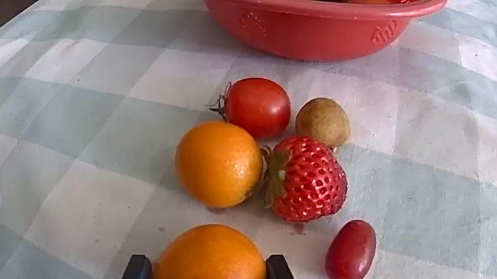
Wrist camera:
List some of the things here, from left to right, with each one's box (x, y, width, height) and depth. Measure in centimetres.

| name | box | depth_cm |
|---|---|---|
| red cherry tomato | [213, 78, 78, 61] | 15.5 |
| red strawberry | [266, 136, 81, 87] | 12.3 |

